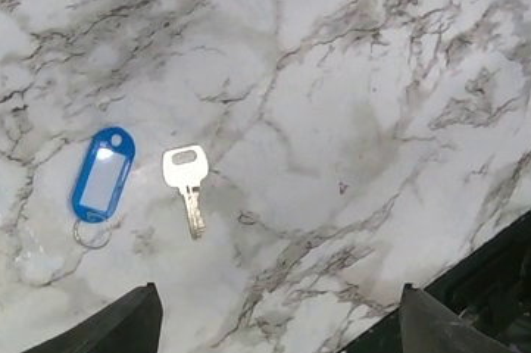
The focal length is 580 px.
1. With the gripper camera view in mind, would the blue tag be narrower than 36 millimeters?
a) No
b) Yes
b
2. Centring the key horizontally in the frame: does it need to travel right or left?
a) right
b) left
a
